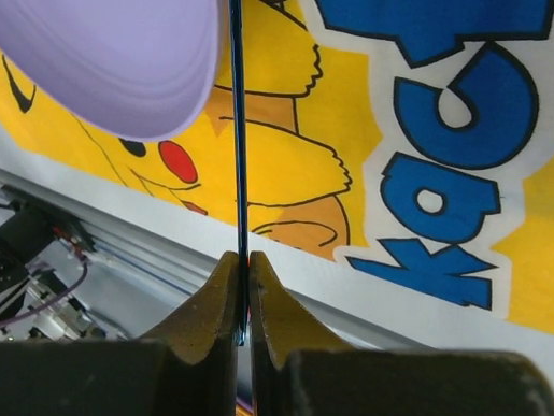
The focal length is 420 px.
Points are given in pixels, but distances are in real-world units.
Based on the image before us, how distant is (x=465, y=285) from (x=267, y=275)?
122 millimetres

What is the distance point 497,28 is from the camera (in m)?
0.11

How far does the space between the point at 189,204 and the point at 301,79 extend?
16.3 cm

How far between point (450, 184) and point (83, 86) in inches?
7.90

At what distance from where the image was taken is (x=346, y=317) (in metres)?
0.30

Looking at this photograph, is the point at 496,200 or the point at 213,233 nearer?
the point at 496,200

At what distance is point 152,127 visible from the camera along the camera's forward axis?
20.9 cm

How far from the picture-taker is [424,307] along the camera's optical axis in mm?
234

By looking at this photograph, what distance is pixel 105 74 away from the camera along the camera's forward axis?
0.745 ft

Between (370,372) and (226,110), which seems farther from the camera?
(226,110)

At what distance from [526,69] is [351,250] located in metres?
0.13

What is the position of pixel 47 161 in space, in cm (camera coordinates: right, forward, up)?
(-23.6, 42.0, 4.8)

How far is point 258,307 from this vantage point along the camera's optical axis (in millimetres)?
95

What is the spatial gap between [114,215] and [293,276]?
0.22 m

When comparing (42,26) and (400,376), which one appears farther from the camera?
(42,26)

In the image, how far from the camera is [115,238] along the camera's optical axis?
478mm

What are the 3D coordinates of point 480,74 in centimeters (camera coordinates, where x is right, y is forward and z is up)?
(5.9, 12.5, 3.9)

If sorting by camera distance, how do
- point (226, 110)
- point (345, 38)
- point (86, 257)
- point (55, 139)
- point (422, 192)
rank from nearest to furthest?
point (345, 38) → point (422, 192) → point (226, 110) → point (55, 139) → point (86, 257)

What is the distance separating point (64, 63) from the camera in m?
0.23

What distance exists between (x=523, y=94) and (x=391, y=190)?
0.221ft

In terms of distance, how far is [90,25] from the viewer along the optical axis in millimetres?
209

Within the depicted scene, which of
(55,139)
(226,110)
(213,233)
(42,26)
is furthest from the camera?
(55,139)

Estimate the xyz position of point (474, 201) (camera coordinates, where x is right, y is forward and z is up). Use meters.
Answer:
(0.074, 0.160, 0.002)
